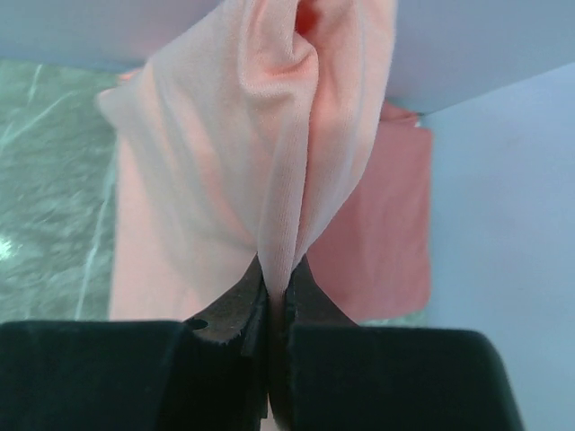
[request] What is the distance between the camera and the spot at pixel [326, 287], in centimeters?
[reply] The camera is 31.1 centimeters from the spot at pixel [326, 287].
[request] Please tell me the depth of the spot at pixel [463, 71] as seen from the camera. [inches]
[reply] Depth: 13.2 inches.
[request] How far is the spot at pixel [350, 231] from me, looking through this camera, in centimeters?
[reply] Approximately 33.0 centimeters.
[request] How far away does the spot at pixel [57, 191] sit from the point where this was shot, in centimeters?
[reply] I'd estimate 26.7 centimeters.
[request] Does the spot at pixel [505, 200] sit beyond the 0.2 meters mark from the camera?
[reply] yes
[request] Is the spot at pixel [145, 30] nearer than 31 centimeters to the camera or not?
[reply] yes
